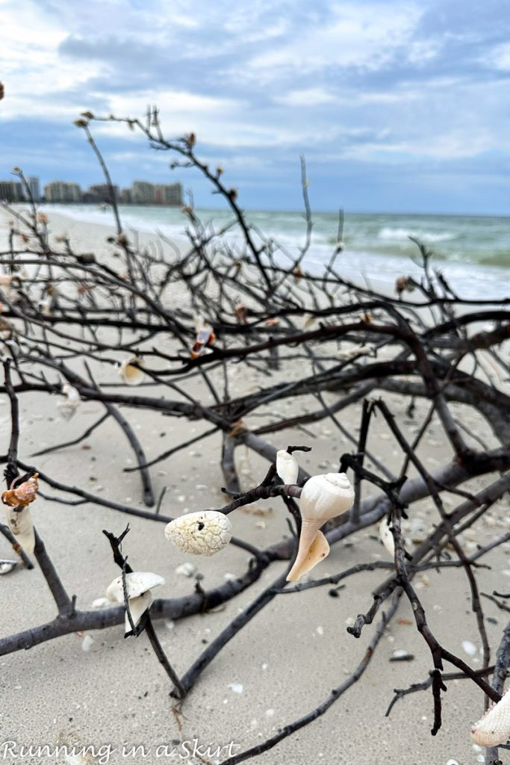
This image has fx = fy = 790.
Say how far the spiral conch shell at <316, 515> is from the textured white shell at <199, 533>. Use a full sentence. The direct distance between the spiral conch shell at <316, 515> and the textured white shell at <199, 533> works out to 10 centimeters.
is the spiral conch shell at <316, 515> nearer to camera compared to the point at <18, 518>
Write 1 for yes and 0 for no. 1
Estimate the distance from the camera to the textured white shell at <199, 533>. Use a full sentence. Relative to the camera, the textured white shell at <199, 533> sits at a depth of 64 centimeters.
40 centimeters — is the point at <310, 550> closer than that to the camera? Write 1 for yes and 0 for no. 0
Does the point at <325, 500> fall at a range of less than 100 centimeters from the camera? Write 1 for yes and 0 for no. 1
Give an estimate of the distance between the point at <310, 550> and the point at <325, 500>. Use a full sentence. The distance from the point at <310, 550> to the point at <325, 500> is 8 centimeters.
